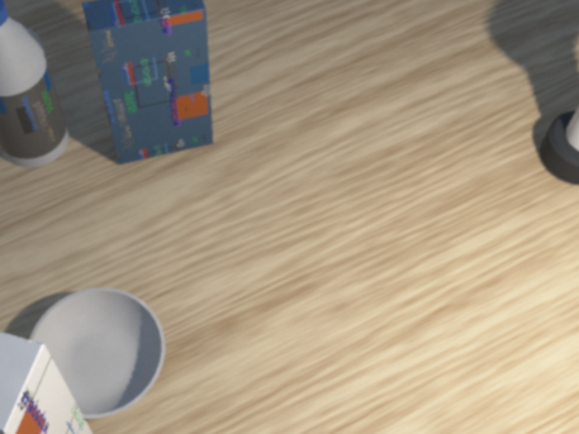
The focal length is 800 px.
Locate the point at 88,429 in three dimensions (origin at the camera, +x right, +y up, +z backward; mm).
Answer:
(-158, -167, -619)

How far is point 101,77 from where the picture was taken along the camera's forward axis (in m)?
0.670

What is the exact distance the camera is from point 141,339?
0.677 meters

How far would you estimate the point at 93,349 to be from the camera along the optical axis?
0.674 metres

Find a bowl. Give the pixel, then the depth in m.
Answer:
(103, 348), 0.675 m

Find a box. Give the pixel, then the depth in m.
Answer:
[153,70], 0.682 m

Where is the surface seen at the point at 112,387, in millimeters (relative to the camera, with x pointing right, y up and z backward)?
(-148, -142, -658)

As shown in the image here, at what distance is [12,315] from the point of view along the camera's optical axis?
2.265ft

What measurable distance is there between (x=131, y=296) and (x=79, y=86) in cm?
27.3

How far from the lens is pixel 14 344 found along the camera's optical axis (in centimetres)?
47.5

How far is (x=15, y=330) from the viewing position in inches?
26.90

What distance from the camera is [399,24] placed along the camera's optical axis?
89.6cm

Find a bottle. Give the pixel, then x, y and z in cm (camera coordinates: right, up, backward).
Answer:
[14, 85], at (-23.8, 11.4, -67.2)

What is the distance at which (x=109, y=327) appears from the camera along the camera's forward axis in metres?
0.685

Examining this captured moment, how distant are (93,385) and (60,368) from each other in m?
0.032
